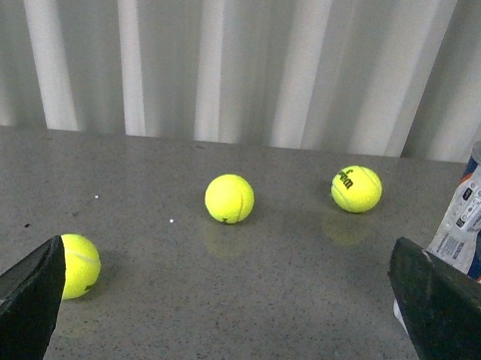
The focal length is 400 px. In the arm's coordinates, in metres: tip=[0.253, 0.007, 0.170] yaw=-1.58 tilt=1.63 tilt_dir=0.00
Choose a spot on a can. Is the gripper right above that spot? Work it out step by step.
Can: pixel (478, 225)
Going straight down, the gripper lands: below the image
Offset right in the image ≈ 0.230 m
Offset up in the image ≈ 0.186 m
Image right, in the arm's axes = (cos(yaw), sin(yaw)) = (cos(-1.58), sin(-1.58)) = (-0.009, -1.000)
Image up, in the arm's axes = (-sin(yaw), cos(yaw)) = (1.000, -0.009)
Move = offset right × image right + offset up × image up = 0.230 × (-0.009, -1.000) + 0.186 × (1.000, -0.009) = (0.184, -0.232) m
Target = tip + move = (0.253, 0.007) + (0.184, -0.232) = (0.437, -0.225) m
Distance to move = √(0.184² + (-0.232)²) = 0.296 m
Lined up (within 0.02 m)? 0.296 ≥ 0.02, so no
